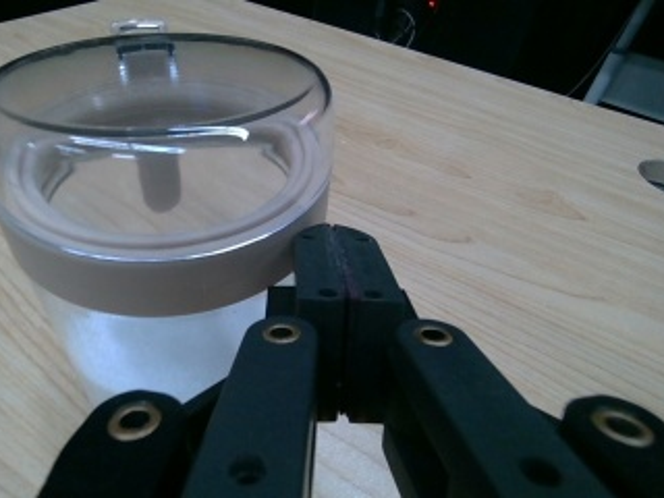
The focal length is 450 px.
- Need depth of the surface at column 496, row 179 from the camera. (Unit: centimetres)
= 28.7
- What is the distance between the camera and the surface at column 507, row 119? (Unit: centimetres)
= 35.1
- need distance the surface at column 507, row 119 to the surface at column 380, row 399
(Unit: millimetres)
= 320
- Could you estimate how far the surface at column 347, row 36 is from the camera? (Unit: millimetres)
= 452
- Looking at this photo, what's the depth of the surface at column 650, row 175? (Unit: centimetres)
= 31.2
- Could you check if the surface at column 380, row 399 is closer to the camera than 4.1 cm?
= No.
